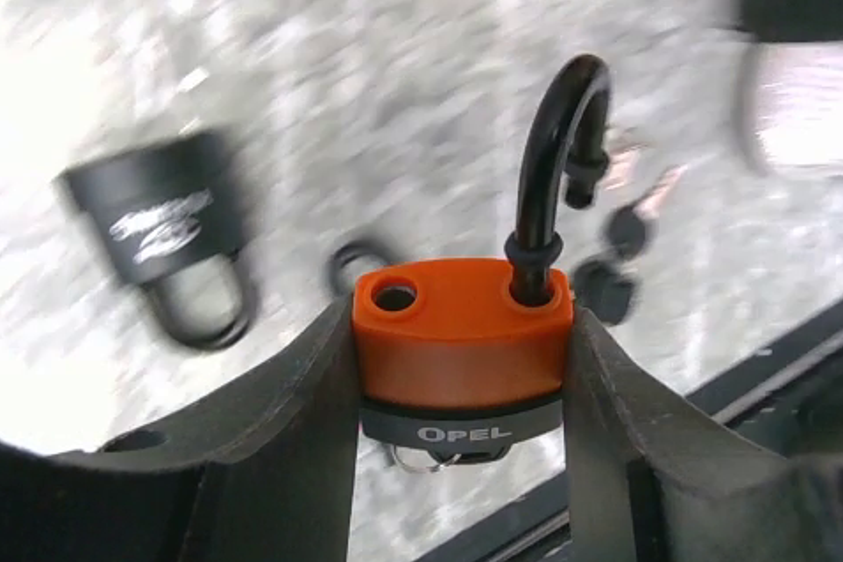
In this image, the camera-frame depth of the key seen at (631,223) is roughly 37.0 cm.
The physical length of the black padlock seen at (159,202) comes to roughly 8.4 cm.
